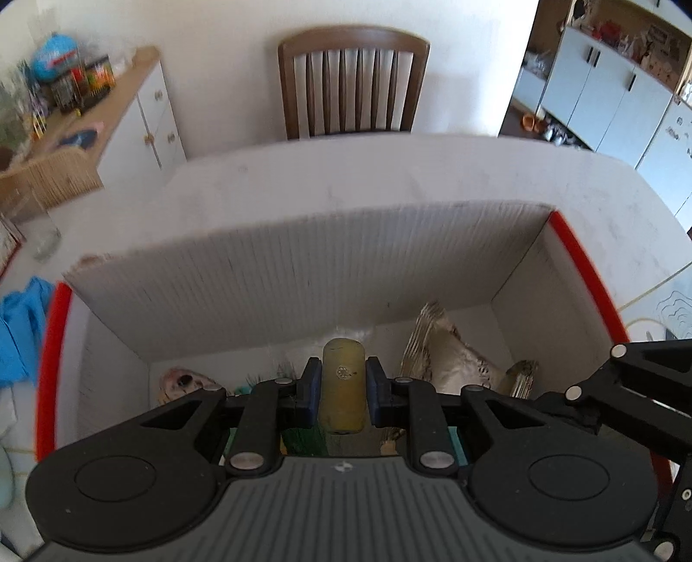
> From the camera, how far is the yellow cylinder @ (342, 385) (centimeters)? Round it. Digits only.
14
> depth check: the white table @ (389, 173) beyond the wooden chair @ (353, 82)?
Nope.
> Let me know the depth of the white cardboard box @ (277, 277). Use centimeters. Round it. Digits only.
17
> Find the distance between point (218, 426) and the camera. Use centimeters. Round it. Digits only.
8
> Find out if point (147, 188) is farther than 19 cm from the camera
Yep.
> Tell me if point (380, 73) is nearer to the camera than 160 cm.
Yep.
